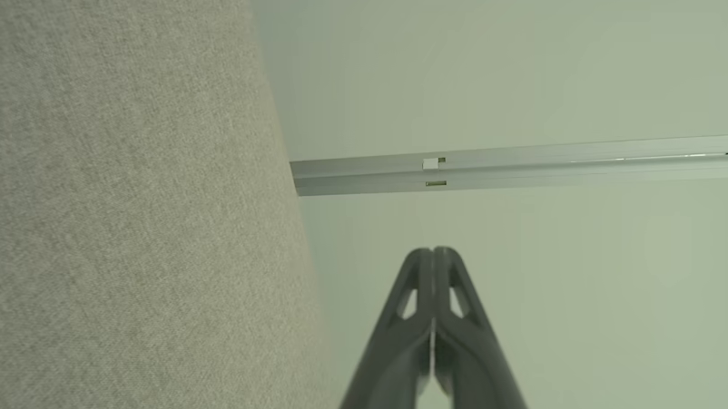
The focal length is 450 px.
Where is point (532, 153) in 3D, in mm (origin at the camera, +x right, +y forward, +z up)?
(270, 685, 83)

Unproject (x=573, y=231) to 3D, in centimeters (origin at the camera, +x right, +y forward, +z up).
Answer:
(36.4, 72.8, -4.5)

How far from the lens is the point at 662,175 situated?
0.645 meters

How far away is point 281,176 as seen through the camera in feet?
1.299

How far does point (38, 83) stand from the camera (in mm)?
171

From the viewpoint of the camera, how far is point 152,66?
0.233 m

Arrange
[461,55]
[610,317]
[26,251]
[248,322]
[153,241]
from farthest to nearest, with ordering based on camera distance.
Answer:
[610,317]
[461,55]
[248,322]
[153,241]
[26,251]

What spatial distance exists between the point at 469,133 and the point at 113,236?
1.893 feet

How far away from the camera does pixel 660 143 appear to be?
63.0 centimetres

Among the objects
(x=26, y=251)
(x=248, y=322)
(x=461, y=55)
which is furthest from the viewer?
(x=461, y=55)

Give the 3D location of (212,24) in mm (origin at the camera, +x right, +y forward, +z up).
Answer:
(-92, 295, 112)

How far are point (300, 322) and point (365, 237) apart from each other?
419 mm

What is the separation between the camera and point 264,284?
33.4cm

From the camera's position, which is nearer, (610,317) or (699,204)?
(699,204)

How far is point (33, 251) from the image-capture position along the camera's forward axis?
16.4 cm

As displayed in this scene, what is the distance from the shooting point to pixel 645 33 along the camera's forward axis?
1.918 feet

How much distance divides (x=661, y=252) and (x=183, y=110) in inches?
30.55

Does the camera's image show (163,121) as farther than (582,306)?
No

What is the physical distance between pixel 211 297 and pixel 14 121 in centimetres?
13.4

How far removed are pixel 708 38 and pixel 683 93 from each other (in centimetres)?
7.8

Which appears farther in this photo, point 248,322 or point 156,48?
point 248,322

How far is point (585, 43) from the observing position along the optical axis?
23.90 inches

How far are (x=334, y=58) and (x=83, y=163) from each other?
539 millimetres
